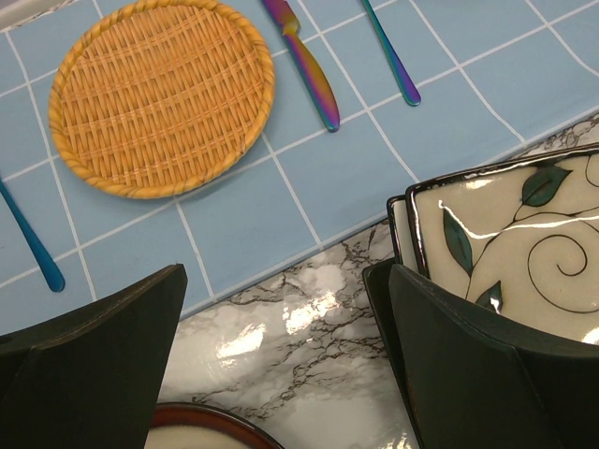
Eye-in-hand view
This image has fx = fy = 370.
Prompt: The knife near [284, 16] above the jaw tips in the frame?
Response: Yes

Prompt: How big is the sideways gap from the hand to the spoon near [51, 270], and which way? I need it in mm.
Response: 182 mm to the left

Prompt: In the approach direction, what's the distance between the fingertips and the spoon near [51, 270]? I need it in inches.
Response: 2.7 in

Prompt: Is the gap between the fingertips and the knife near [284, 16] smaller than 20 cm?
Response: No

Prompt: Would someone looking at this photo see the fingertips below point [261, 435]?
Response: No

